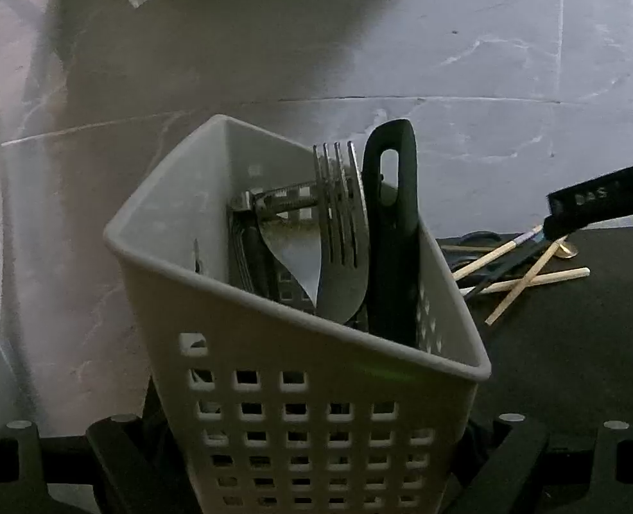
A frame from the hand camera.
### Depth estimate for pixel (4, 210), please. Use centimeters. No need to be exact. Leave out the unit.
39

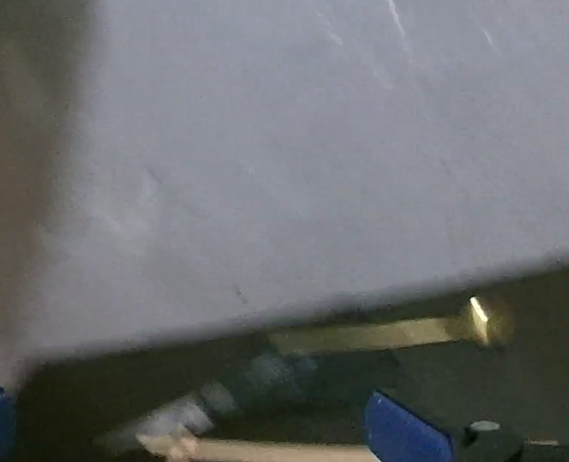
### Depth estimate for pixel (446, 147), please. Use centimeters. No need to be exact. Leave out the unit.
32

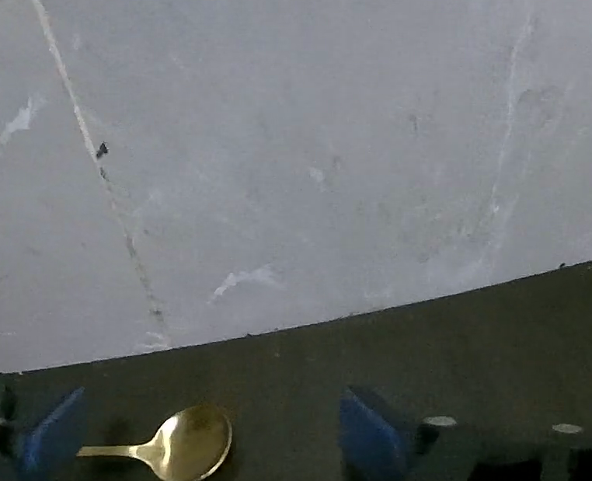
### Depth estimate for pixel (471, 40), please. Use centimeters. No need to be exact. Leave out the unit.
16

